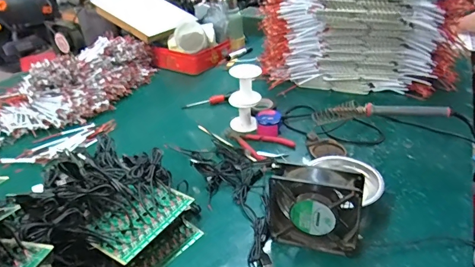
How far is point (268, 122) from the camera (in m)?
0.752
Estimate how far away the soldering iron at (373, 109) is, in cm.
67.1
